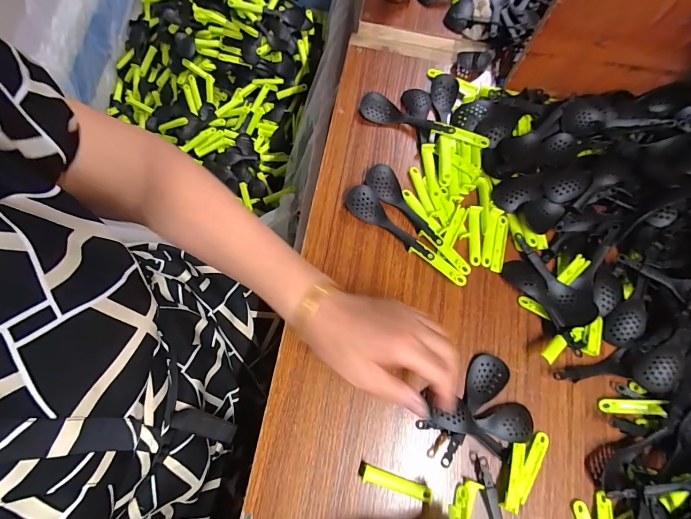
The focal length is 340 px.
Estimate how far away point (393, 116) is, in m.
0.461
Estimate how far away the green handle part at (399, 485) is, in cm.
35.9
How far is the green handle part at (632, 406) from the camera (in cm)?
38.8
